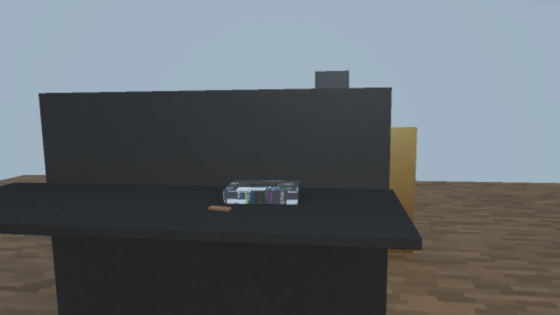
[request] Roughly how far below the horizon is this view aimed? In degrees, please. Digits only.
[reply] 8
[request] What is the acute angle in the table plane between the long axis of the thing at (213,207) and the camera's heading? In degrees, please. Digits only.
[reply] 71
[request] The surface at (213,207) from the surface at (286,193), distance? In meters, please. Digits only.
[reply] 0.219
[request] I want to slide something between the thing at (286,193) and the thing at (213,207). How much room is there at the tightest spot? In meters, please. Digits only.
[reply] 0.057
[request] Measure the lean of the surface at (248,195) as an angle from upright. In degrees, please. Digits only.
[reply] 0
